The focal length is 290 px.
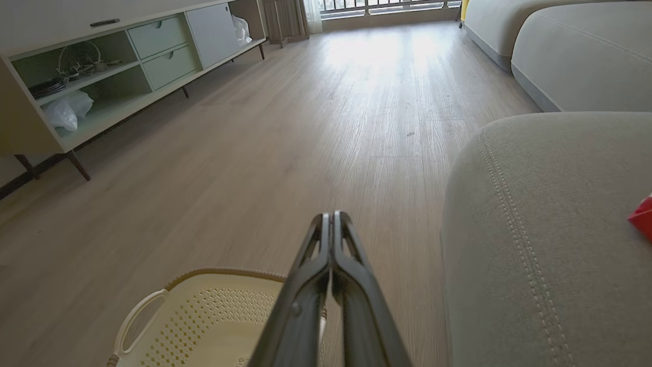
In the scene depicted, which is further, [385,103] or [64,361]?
[385,103]

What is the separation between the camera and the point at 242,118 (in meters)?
1.497

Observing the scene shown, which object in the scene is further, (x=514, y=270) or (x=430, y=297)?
(x=430, y=297)

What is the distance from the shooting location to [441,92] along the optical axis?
1408 mm

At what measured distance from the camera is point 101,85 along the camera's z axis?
1.444m

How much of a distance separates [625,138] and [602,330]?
0.859 ft

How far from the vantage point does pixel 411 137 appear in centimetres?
110.8

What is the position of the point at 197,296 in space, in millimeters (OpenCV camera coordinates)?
(-220, 195, 513)

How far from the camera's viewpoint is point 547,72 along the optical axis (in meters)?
0.998

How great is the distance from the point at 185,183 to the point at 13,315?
21.89 inches

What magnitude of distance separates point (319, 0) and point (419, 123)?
2.737 metres

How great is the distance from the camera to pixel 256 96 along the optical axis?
175.3 cm

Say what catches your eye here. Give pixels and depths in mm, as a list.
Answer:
- seat (541, 226): 263 mm
- basket (199, 316): 531 mm

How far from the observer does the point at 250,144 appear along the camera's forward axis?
124.5 centimetres

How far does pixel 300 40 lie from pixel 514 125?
3035 millimetres

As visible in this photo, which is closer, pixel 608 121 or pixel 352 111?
pixel 608 121

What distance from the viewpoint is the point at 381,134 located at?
3.791 ft

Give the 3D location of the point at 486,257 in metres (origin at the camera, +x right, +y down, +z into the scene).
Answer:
(0.167, 0.077, 0.305)
